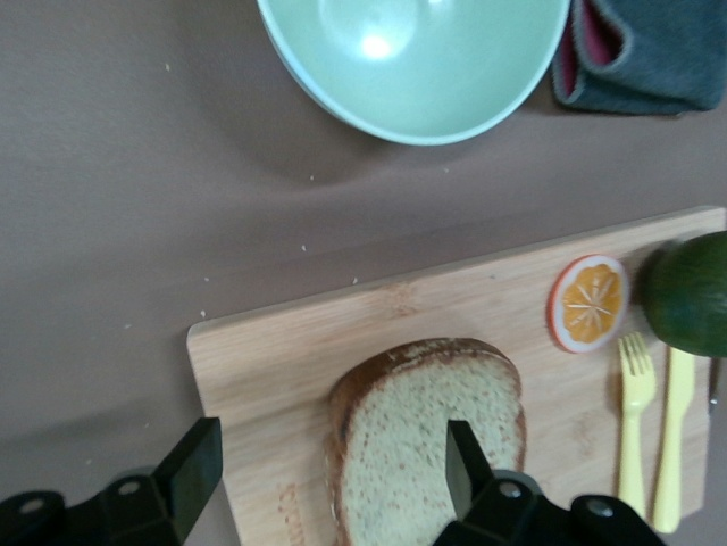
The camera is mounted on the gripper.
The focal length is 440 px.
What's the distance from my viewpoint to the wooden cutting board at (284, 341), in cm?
20.1 cm
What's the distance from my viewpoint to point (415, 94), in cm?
18.9 cm
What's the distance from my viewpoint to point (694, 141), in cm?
27.8 cm
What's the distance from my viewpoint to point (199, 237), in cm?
19.3 cm
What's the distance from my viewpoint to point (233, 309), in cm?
20.5 cm
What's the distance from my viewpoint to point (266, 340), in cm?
19.8 cm
